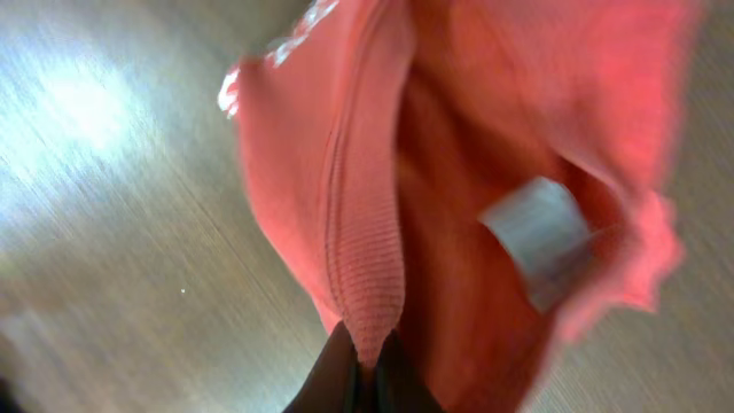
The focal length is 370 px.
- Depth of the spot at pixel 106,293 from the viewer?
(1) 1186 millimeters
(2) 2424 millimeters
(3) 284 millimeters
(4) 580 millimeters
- 3
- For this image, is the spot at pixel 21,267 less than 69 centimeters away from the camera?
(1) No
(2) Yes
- 2
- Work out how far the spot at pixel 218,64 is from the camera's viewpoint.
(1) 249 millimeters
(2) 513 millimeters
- 1
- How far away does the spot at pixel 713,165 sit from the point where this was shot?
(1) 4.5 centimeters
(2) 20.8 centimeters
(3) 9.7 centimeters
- 2
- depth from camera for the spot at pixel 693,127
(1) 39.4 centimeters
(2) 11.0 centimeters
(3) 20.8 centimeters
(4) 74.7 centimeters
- 3
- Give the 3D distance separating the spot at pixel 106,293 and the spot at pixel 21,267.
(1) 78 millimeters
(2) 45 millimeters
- 1
